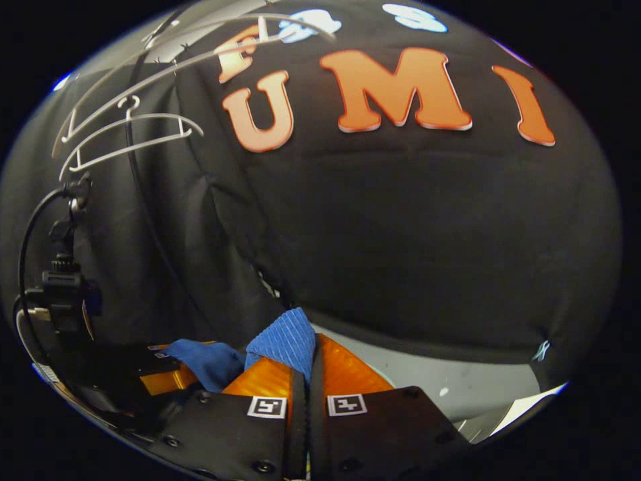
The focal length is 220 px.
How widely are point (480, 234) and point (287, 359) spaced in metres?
0.65

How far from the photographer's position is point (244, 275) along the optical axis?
1022 millimetres

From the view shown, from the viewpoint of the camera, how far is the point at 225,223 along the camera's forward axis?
986mm

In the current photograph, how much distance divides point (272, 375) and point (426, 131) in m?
0.61

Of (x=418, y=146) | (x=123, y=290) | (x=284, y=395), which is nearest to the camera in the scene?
(x=284, y=395)

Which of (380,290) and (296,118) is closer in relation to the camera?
(296,118)

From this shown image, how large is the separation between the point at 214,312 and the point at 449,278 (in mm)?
1070

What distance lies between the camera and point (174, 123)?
0.67m

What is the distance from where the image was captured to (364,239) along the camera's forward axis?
2.390ft

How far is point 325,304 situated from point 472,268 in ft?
2.35

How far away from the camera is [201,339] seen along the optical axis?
731 mm

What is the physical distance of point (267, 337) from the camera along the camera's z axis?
0.377 feet

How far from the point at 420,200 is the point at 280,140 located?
0.50 metres

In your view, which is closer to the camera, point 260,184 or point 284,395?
point 284,395

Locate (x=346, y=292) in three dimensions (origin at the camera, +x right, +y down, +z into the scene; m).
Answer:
(0.119, 0.261, 0.915)

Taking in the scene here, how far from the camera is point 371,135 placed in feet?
1.70

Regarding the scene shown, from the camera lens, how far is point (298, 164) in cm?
68.4

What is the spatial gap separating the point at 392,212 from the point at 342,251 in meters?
0.27

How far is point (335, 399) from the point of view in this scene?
63 mm

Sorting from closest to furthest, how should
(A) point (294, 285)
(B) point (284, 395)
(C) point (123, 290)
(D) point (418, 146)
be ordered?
(B) point (284, 395) < (D) point (418, 146) < (C) point (123, 290) < (A) point (294, 285)

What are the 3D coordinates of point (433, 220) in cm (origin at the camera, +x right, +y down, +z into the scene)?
(33.7, -6.7, 57.1)

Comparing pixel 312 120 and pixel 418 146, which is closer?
pixel 418 146

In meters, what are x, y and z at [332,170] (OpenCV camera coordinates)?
(0.040, -0.251, 0.640)
